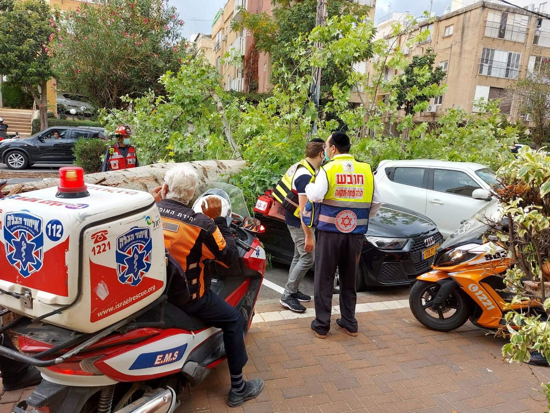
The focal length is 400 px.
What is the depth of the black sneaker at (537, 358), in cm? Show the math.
Edge pixels: (528, 363), (548, 363)
True span across the line of sight ≈ 17.6 cm
Span in the image = 548 - 528 = 20 px
Distance from the camera = focal length * true span / span in the image = 400 * 17.6 / 20 = 352.0 cm
